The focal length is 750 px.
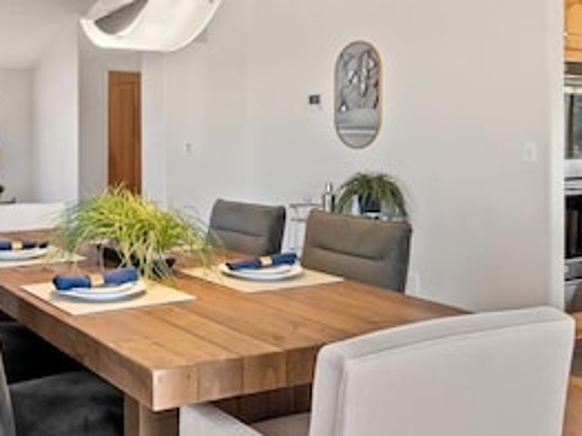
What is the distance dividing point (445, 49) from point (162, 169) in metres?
2.51

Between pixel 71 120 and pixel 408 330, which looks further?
pixel 71 120

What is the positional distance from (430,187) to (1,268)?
297cm

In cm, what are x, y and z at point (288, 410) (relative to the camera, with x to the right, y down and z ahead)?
(-2, 49, 204)

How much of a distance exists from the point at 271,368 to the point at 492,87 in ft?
10.3

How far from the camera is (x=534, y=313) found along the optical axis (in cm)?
150

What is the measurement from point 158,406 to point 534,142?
320cm

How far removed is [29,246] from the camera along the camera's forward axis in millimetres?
2759

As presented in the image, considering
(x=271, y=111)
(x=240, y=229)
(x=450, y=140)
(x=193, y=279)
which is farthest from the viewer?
(x=271, y=111)

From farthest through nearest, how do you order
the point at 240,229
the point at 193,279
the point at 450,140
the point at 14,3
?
1. the point at 14,3
2. the point at 450,140
3. the point at 240,229
4. the point at 193,279

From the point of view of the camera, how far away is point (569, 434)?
3.42 meters

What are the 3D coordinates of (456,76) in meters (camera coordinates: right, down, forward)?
(0.92, -0.82, 4.55)

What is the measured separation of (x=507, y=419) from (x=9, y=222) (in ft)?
8.47

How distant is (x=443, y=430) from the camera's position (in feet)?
4.49

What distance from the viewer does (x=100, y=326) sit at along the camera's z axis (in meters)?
1.75

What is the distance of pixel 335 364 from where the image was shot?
1.24 metres

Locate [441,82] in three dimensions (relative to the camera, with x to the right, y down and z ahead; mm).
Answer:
(855, -803, 4642)

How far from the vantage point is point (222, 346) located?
1.64 m

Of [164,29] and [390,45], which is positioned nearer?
[164,29]

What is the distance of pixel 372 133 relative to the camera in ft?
16.8

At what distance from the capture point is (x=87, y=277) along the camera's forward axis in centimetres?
210

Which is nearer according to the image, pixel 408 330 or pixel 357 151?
pixel 408 330

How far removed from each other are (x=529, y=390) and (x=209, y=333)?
654 mm
